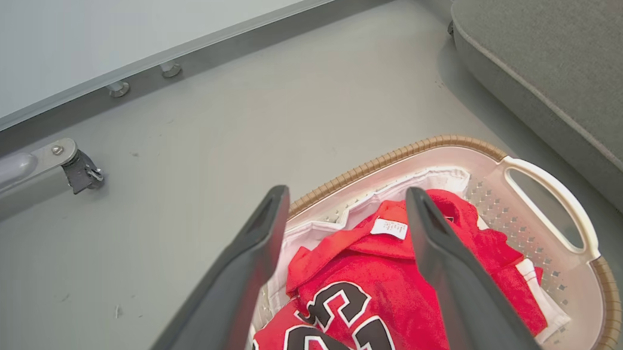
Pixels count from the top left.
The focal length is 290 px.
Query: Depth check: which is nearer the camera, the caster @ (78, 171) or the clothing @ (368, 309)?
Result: clothing
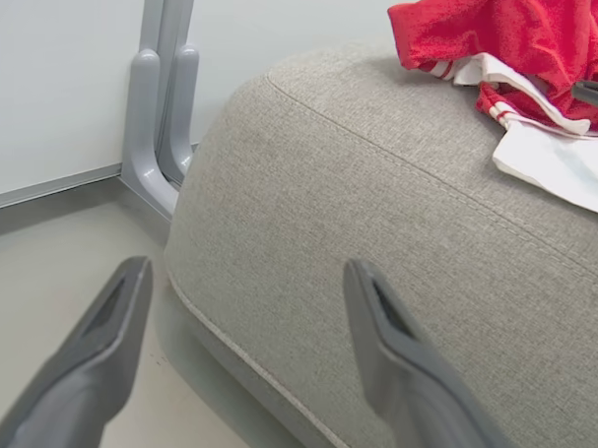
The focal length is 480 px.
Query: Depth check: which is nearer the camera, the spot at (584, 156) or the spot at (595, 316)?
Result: spot at (595, 316)
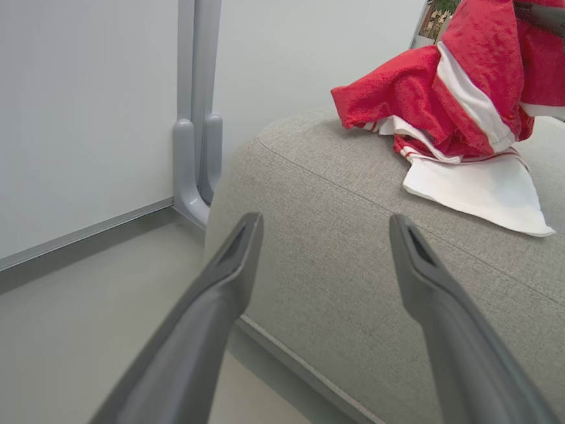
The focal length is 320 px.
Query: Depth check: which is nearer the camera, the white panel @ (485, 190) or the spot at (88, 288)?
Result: white panel @ (485, 190)
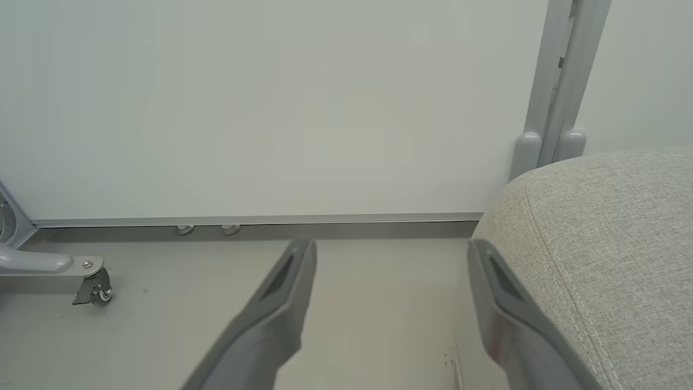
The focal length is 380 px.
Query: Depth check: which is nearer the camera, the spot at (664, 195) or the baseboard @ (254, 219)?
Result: spot at (664, 195)
